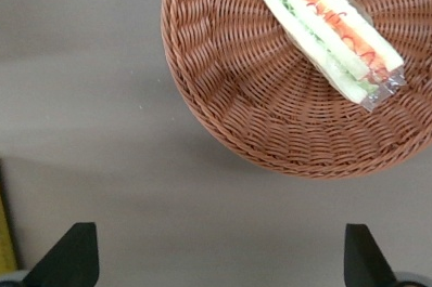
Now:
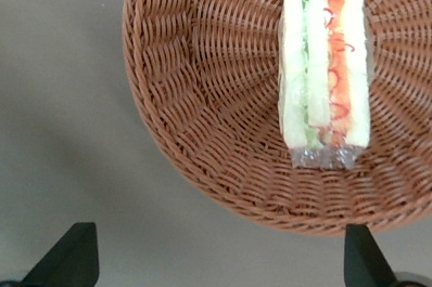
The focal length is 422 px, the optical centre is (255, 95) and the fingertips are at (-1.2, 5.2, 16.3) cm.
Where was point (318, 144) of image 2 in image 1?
[374, 86]
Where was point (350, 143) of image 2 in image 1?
[391, 69]
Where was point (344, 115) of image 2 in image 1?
[374, 56]
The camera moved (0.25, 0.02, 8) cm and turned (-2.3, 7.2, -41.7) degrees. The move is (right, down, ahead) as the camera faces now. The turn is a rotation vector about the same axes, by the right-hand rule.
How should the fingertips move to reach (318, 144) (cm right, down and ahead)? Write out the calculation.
Match in image 1: (374, 86)
Lens distortion: small, but the shift is too small to rely on once the turn is undone
Estimated depth ≈ 22.7 cm
Right of the camera = (x − centre x) × depth ÷ focal length = (318 − 255) × 22.7 ÷ 422 = 3.4 cm
Down from the camera = (y − centre y) × depth ÷ focal length = (144 − 95) × 22.7 ÷ 422 = 2.6 cm
Offset = (right, down, depth) − fingertips = (3.4, 2.6, 22.7) − (-1.2, 5.2, 16.3) = (4.6, -2.6, 6.4) cm
Between the fingers? no
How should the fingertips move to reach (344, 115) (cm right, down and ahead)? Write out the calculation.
Match in image 1: (374, 56)
Lens distortion: small
Corrected for the turn = (374, 56) rotated by (2.3, -7.2, 41.7) degrees = (325, 110)
Disparity in x = 325 − 344 = -19 px
Pixels from centre = 325 − 255 = 70 px
Depth = (focal length × move right − pixels from centre × move ahead) ÷ disparity = (422 × 0.25 − 70 × 8) ÷ (-19) = (105.5 − 560) ÷ (-19) = -454.5 ÷ (-19) = 23.9 cm
Right of the camera = (x − centre x) × depth ÷ focal length = (344 − 255) × 23.9 ÷ 422 = 5.0 cm
Down from the camera = (y − centre y) × depth ÷ focal length = (115 − 95) × 23.9 ÷ 422 = 1.1 cm
Offset = (right, down, depth) − fingertips = (5.0, 1.1, 23.9) − (-1.2, 5.2, 16.3) = (6.2, -4.1, 7.6) cm
Between the fingers? no
